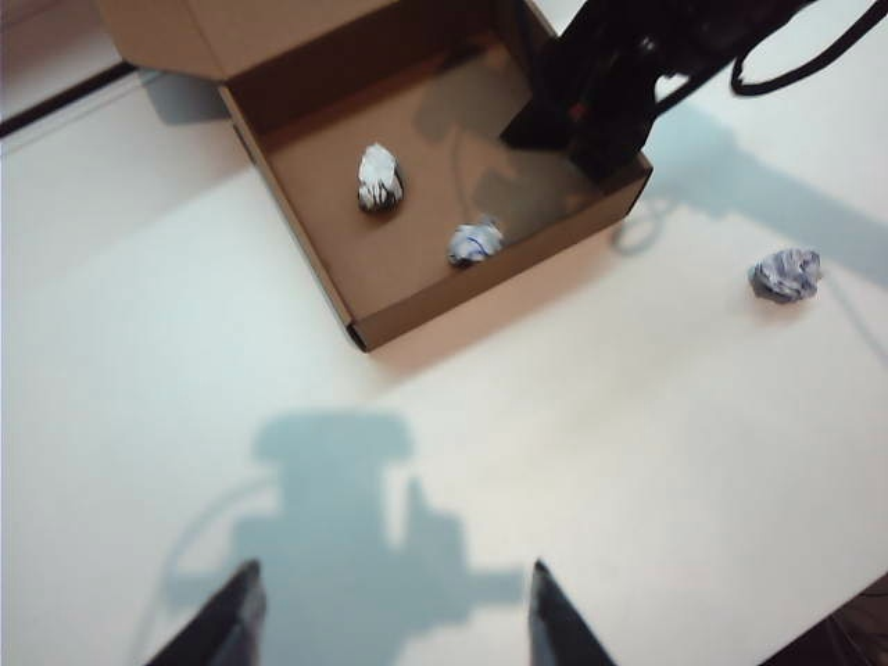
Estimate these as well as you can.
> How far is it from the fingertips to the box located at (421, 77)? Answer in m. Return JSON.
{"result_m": 0.439}
